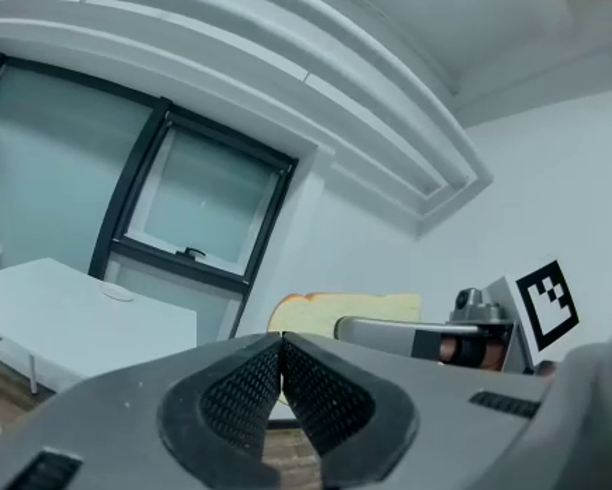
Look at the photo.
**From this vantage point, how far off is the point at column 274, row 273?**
104.2cm.

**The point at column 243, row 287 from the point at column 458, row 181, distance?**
158.3cm.

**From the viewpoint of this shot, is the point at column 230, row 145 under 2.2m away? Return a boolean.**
True

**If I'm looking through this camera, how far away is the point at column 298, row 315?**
16.2cm.

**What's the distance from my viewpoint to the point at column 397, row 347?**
13.6cm.

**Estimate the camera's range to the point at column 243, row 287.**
126.9cm.

